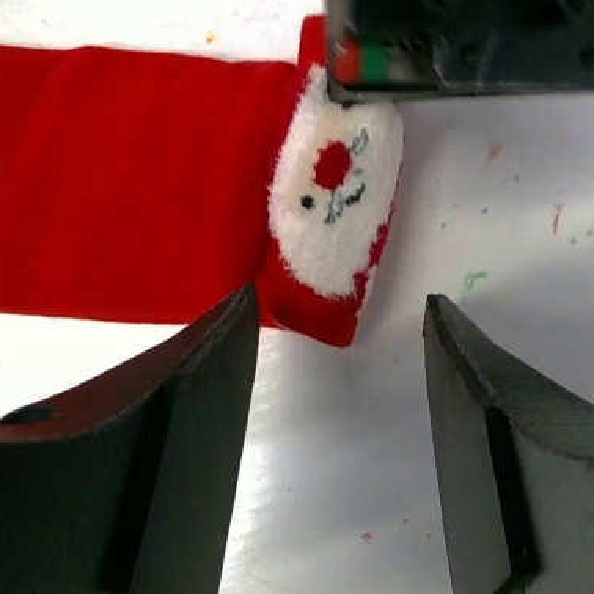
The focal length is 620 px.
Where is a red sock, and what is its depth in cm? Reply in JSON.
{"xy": [82, 183], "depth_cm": 17.5}
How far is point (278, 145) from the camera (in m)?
0.159
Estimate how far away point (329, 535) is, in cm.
17.5
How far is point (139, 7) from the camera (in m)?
0.191
